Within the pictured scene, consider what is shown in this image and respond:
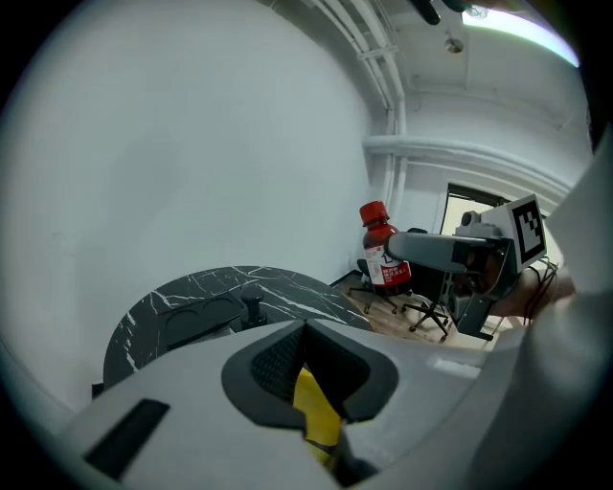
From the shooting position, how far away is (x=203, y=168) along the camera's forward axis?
536 millimetres

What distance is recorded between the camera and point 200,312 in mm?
288

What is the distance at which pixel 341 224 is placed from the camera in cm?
164.6

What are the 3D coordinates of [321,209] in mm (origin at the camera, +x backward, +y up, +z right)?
(-1306, 347, 151)

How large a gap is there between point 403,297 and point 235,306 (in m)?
2.372

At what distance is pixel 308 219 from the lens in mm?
1216

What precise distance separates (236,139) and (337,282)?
2.029m

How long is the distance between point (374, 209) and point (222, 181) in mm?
737

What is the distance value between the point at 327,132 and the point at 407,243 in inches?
55.32

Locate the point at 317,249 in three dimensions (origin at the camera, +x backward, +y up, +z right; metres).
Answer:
(-1.418, -0.028, 0.124)

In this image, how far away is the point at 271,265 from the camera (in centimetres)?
102.8

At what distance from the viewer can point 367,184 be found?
1.939m

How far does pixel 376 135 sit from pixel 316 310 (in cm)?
250.6

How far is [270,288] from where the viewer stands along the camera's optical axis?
1.859 feet

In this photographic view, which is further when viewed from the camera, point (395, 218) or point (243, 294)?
point (395, 218)

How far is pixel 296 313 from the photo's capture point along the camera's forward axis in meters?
0.449

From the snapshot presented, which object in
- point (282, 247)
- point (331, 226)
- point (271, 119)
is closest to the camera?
point (271, 119)

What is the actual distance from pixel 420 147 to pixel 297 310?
7.000 feet

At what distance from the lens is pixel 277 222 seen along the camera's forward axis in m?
0.976

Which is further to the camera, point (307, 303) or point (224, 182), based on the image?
point (224, 182)

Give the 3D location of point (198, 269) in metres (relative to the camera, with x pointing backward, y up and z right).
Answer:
(-0.623, -0.115, -0.529)

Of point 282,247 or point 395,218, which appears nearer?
point 282,247

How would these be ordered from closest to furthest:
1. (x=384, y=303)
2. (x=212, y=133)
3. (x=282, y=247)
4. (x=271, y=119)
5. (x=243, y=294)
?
(x=243, y=294) < (x=212, y=133) < (x=271, y=119) < (x=282, y=247) < (x=384, y=303)
